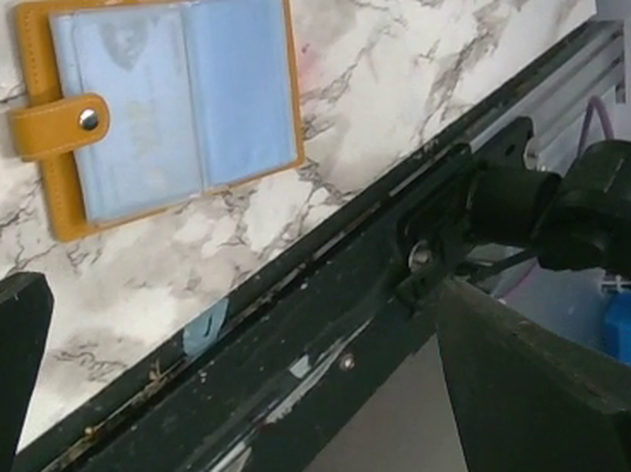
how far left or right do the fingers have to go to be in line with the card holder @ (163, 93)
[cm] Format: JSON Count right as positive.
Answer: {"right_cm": -4.1}
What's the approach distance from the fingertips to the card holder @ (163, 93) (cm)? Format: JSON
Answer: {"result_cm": 16.4}
